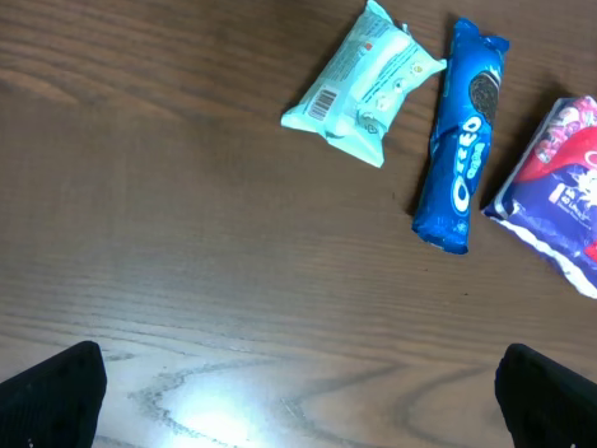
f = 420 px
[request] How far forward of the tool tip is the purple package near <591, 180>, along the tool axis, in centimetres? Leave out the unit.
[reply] 23.8
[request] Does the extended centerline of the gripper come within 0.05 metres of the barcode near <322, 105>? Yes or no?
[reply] Yes.
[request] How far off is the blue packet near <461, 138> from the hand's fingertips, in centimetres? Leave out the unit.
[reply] 29.1
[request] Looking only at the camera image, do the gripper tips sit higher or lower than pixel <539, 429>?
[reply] Higher.
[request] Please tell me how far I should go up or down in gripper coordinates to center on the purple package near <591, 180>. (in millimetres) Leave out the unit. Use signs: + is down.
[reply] 43
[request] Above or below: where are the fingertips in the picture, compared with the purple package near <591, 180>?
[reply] Below.
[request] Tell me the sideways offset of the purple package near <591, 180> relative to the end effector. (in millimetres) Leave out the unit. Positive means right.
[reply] 234
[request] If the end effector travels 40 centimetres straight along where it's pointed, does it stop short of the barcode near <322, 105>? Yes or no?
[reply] No.
